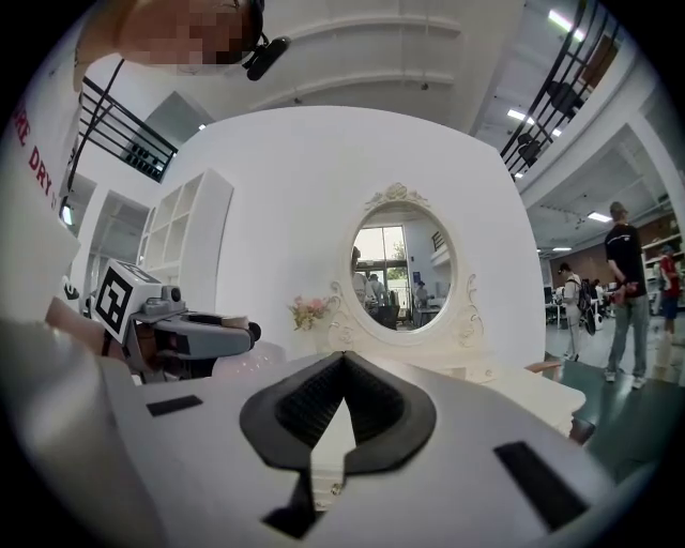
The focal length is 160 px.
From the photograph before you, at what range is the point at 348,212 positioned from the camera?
75.3 centimetres

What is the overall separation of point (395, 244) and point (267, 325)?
747mm

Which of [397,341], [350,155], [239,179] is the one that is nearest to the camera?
[397,341]

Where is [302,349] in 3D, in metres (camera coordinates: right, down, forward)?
(-0.190, 0.356, 0.685)

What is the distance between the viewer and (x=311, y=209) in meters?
0.803

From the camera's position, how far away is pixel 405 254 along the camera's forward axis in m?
0.720

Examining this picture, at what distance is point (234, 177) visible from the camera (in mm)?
1038

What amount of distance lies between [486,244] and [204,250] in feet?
5.002

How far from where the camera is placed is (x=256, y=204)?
912 millimetres

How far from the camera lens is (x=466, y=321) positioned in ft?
1.863

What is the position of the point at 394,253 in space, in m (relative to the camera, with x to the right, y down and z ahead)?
(0.233, -0.086, 0.728)

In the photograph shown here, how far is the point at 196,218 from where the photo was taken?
0.730 metres

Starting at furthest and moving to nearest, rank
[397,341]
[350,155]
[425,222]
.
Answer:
1. [350,155]
2. [425,222]
3. [397,341]

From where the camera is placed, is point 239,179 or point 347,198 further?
point 239,179

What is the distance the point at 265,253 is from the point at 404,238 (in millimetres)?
716

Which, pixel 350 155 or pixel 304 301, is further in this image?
pixel 350 155

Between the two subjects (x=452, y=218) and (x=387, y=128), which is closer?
(x=452, y=218)

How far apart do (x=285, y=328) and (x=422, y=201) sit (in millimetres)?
882

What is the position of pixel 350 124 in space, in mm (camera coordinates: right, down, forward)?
(45, -1028, 900)

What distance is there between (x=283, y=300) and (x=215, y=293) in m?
0.534

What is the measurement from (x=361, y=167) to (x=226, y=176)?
115.4 centimetres

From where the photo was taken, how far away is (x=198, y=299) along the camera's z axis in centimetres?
74.5

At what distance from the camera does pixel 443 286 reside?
2.170ft
